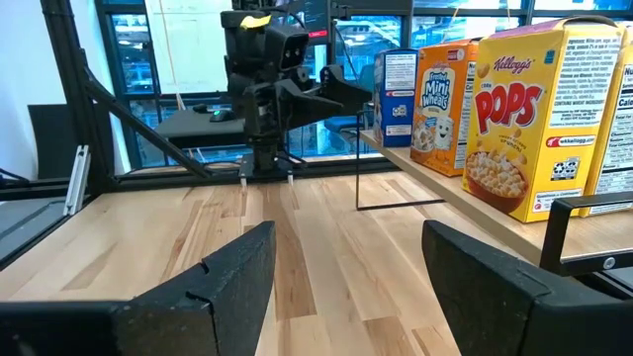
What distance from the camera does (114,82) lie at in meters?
3.427

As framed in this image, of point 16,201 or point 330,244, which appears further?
point 16,201

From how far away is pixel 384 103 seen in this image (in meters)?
0.422

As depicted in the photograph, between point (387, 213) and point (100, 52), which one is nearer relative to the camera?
point (387, 213)

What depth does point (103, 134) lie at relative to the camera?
68.7cm

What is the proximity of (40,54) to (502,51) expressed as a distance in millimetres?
4253

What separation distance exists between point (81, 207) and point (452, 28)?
432.8cm

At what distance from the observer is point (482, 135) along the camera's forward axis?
24.9cm

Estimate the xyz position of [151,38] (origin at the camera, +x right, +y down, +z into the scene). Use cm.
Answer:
(-158.3, -130.4, 293.5)

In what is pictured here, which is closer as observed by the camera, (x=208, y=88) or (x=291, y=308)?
(x=291, y=308)

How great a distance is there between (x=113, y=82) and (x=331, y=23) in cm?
329.7

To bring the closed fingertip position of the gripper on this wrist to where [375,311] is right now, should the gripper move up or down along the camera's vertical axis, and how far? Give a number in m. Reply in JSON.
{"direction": "down", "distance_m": 0.126}

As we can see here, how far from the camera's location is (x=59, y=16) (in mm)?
587

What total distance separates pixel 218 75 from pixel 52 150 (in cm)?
184.2

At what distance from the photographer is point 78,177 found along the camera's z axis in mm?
638

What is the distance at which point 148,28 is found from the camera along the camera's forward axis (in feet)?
9.584

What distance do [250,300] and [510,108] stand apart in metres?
0.214

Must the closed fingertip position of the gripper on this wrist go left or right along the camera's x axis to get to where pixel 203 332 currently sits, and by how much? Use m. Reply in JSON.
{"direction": "left", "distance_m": 0.032}

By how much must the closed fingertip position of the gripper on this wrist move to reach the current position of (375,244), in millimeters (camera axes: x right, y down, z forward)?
(68, 80, 371)

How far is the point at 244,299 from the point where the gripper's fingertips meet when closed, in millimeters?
46

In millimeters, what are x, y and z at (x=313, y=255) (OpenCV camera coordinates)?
(-14, 109, 454)

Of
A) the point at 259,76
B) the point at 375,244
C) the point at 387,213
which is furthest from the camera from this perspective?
the point at 387,213

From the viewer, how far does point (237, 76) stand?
0.457 m

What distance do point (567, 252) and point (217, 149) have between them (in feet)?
3.516

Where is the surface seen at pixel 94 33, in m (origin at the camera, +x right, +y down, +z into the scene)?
(-2.329, -1.486, 3.226)

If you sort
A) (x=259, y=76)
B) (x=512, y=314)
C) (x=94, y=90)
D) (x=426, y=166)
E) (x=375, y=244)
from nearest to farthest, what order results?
(x=512, y=314) → (x=426, y=166) → (x=259, y=76) → (x=375, y=244) → (x=94, y=90)

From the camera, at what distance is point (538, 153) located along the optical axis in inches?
7.75
